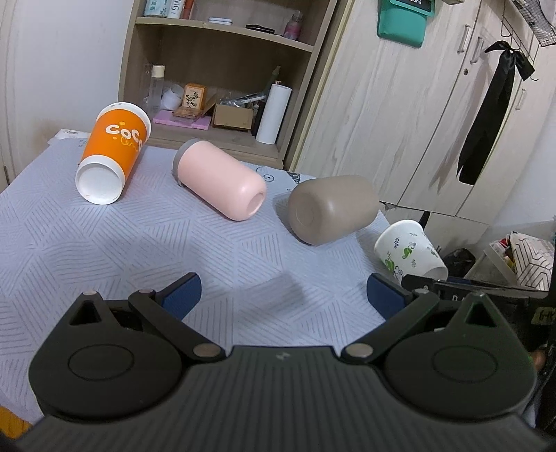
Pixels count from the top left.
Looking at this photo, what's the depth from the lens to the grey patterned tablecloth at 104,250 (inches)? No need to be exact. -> 8in or so.
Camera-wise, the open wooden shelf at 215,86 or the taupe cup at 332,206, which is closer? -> the taupe cup
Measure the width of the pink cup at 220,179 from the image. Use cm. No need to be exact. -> Something like 6cm.
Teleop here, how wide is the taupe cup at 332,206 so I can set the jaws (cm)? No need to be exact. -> roughly 7cm
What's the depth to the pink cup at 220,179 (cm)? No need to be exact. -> Roughly 27cm from the viewpoint.
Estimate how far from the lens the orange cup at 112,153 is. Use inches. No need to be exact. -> Depth: 9in.
